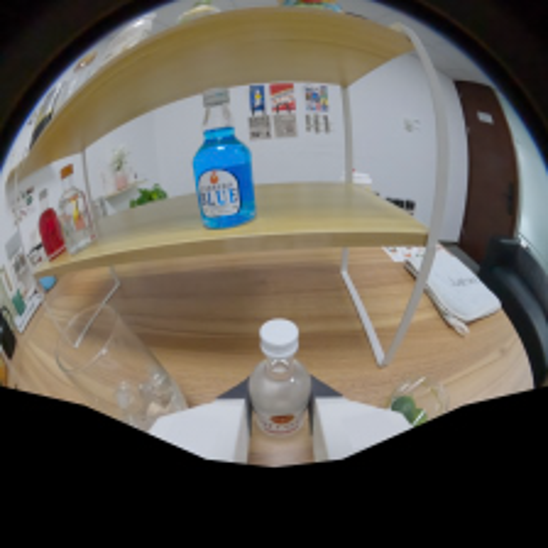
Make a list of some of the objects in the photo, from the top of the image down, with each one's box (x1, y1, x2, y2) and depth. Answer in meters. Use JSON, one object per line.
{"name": "clear glass bottle", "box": [193, 88, 257, 230], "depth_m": 0.114}
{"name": "green potted plant", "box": [130, 183, 169, 208], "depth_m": 1.165}

